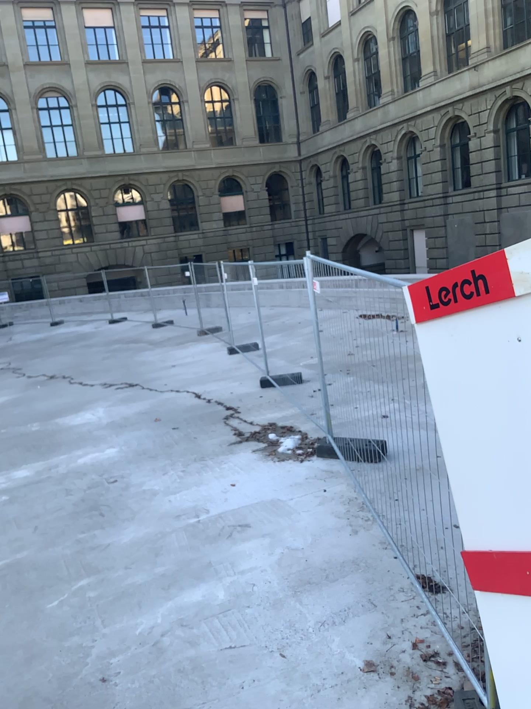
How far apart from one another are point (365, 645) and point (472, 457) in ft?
5.81

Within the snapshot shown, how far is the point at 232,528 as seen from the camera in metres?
4.58

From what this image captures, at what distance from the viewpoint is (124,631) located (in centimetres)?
357

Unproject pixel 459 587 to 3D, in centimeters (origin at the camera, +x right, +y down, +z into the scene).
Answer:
(120, 148, 365)

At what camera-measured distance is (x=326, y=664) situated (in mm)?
3164

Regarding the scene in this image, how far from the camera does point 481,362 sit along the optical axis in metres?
1.98

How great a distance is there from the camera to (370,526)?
4.45m

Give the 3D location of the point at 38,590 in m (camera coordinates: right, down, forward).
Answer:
(-1.57, 1.69, 4.11)

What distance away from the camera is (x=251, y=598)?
3.75m

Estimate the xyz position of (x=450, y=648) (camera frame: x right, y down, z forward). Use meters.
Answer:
(0.99, 1.60, 3.15)

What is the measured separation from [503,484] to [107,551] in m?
3.38

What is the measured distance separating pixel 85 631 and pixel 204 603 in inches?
28.9

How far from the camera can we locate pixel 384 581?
379 centimetres

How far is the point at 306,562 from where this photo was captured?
406 cm

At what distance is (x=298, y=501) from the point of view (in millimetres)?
4891
